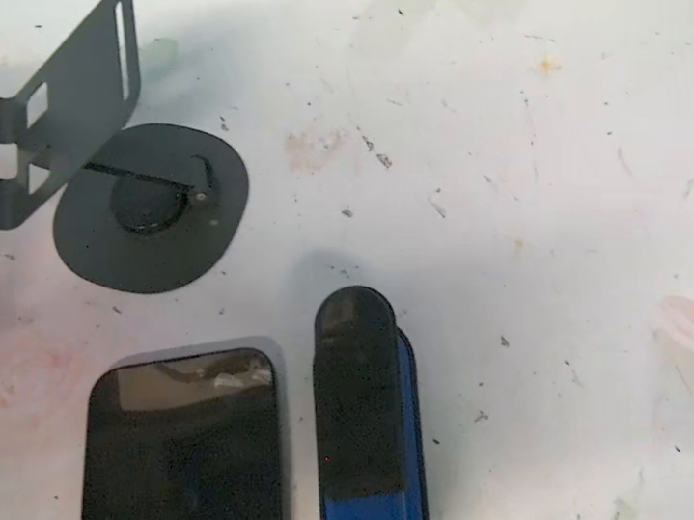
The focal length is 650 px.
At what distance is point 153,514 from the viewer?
9.75 inches

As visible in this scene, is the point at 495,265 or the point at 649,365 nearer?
the point at 649,365

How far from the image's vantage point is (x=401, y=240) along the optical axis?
299 mm

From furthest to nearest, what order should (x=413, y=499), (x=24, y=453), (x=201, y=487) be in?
(x=24, y=453)
(x=201, y=487)
(x=413, y=499)

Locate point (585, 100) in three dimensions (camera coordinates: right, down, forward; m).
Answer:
(0.126, -0.077, 0.326)

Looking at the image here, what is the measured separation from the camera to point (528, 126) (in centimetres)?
32.1

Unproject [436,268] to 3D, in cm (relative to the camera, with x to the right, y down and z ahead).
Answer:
(4.3, 0.4, 29.1)

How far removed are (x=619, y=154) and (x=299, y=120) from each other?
160 millimetres

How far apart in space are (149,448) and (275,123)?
0.155m

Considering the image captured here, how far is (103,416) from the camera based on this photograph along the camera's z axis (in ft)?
0.870

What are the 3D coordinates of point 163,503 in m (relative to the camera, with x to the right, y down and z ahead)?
(-0.064, 0.083, 0.249)

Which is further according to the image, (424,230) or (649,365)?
(424,230)

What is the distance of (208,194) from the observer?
1.009ft

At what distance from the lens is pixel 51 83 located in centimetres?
26.7

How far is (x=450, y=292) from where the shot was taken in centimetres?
28.5

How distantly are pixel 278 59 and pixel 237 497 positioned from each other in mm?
208

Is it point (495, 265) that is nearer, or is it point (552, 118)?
point (495, 265)

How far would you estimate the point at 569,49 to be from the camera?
0.341 meters

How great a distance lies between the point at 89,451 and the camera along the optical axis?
0.260m

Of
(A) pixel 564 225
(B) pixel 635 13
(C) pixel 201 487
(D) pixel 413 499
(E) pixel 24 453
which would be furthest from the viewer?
(B) pixel 635 13

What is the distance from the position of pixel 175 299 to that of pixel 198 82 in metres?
0.114

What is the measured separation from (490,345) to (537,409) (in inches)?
1.22
